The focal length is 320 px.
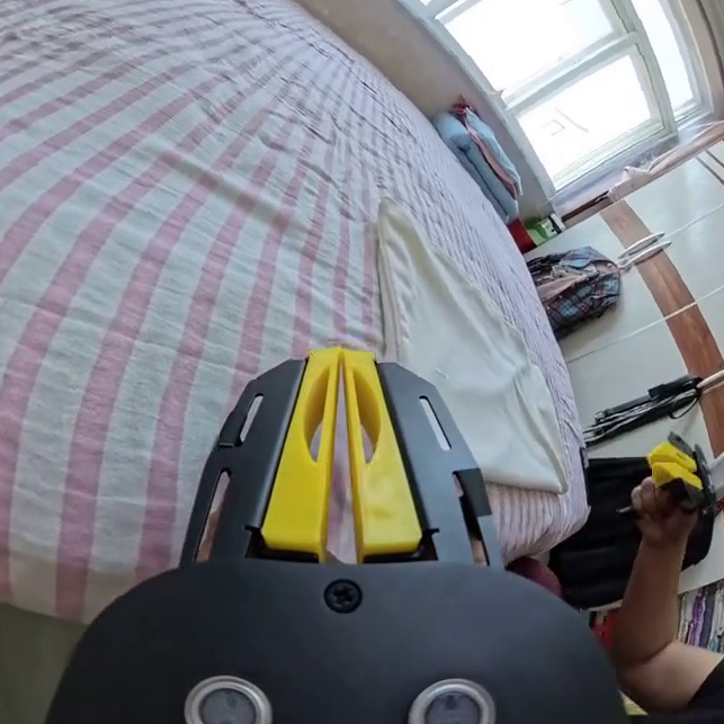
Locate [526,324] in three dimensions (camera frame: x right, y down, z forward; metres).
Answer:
(0.643, -0.139, 1.147)

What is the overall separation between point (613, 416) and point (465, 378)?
234.0 centimetres

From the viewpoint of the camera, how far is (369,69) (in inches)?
54.83

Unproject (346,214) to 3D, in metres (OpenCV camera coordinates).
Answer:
(-0.021, -0.228, 0.459)

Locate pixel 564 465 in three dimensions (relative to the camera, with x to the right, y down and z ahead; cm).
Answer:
(54.7, 27.7, 73.5)

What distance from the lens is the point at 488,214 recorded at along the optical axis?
1599 mm

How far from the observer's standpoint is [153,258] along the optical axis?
0.645ft

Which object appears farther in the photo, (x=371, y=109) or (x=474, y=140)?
(x=474, y=140)

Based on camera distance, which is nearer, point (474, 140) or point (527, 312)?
point (527, 312)

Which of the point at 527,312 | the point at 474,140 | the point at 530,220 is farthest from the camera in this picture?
the point at 530,220

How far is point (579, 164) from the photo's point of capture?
2714 mm

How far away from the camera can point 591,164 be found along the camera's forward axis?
2613 millimetres

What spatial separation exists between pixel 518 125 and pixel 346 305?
3191mm

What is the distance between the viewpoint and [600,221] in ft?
8.441

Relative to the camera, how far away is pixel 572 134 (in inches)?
96.89

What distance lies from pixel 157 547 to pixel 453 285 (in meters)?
0.578

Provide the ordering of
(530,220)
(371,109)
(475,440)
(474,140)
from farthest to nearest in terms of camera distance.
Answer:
1. (530,220)
2. (474,140)
3. (371,109)
4. (475,440)

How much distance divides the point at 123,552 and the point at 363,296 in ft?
1.176

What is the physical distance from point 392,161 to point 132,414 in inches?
34.81

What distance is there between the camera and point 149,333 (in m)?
0.177

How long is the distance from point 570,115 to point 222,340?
13.115 ft

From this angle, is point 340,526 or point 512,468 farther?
point 512,468

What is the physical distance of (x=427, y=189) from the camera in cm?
88.5
